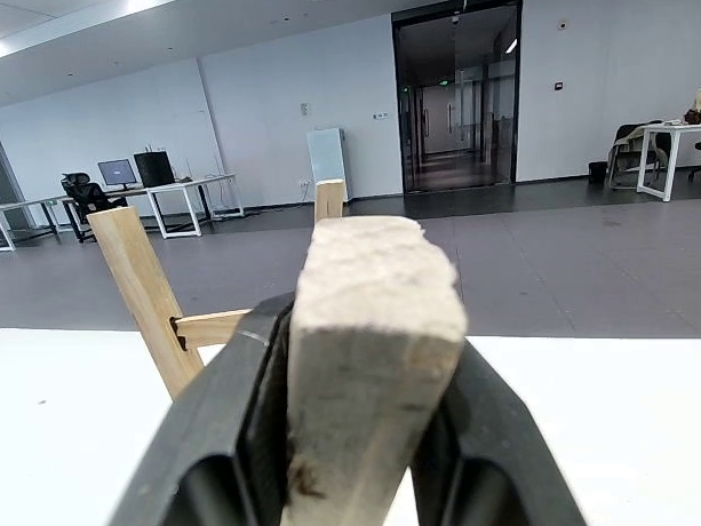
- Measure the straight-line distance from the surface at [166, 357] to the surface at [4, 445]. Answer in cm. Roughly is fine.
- ~27 cm
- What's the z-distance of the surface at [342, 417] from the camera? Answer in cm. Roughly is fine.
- ~6 cm
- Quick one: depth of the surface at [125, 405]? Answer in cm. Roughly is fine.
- ~37 cm
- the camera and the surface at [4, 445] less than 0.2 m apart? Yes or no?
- no
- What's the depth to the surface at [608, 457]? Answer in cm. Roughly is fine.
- ~25 cm
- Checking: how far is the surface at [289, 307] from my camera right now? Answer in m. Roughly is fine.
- ~0.08 m
